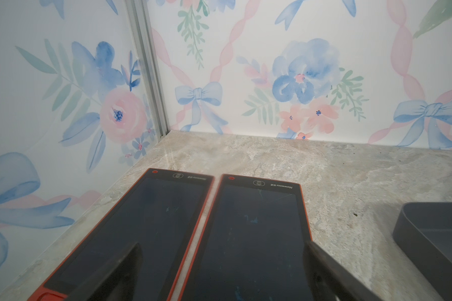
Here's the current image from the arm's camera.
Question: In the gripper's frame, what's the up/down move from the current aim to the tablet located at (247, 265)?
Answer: 0.108 metres down

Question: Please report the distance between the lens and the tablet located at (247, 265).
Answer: 0.195 metres

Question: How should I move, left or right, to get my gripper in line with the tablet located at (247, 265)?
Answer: right

